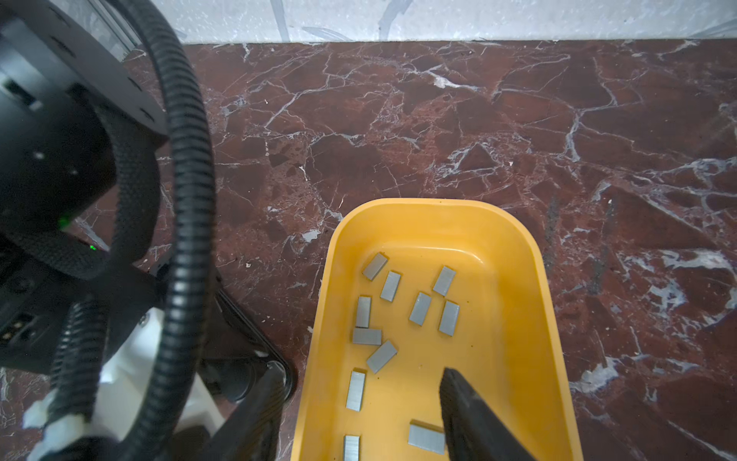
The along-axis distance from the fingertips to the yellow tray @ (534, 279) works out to 0.09 m.
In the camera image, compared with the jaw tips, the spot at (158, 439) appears lower.
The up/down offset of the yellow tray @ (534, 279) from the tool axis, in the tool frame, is 0.03 m down.
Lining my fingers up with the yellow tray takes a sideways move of 0.13 m right.
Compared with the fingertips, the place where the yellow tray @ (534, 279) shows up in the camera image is higher.
